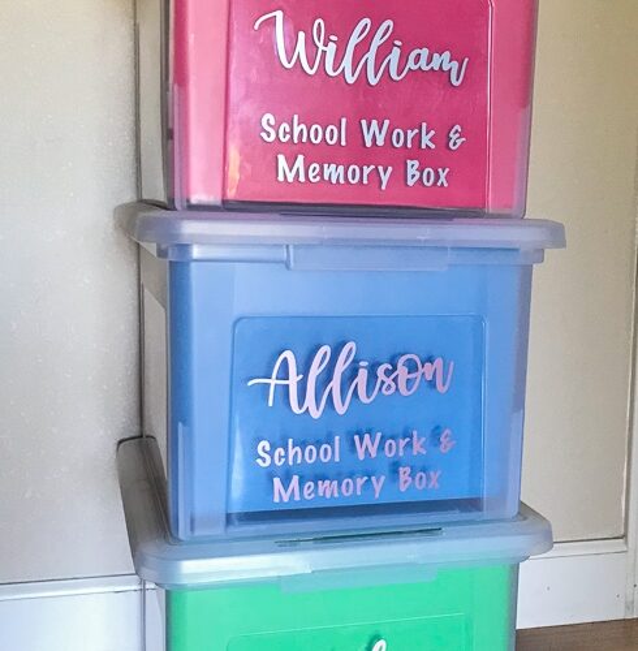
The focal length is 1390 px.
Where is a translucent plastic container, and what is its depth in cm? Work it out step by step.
Location: (333, 366)
Edges: (146, 370), (525, 366)
Apparent size = sqrt((525 - 146)^2 + (370 - 366)^2) = 379 px
Real size ≈ 31.9 cm
Distance = focal length * real size / apparent size = 1390 * 31.9 / 379 = 117.0 cm
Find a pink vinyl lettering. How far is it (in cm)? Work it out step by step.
Location: (354, 386)
Edges: (250, 386), (453, 370)
Apparent size = sqrt((453 - 250)^2 + (386 - 370)^2) = 204 px
Real size ≈ 17.2 cm
Distance = focal length * real size / apparent size = 1390 * 17.2 / 204 = 117.2 cm
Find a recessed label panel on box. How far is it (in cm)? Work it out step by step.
Location: (356, 415)
Edges: (231, 431), (481, 397)
Apparent size = sqrt((481 - 231)^2 + (431 - 397)^2) = 252 px
Real size ≈ 21.4 cm
Distance = focal length * real size / apparent size = 1390 * 21.4 / 252 = 118.0 cm
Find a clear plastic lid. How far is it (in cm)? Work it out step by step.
Location: (332, 231)
Edges: (125, 227), (563, 235)
Apparent size = sqrt((563 - 125)^2 + (235 - 227)^2) = 438 px
Real size ≈ 36.0 cm
Distance = focal length * real size / apparent size = 1390 * 36.0 / 438 = 114.2 cm
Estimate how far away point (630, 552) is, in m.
1.60
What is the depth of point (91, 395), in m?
1.42
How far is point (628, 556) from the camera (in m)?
1.60
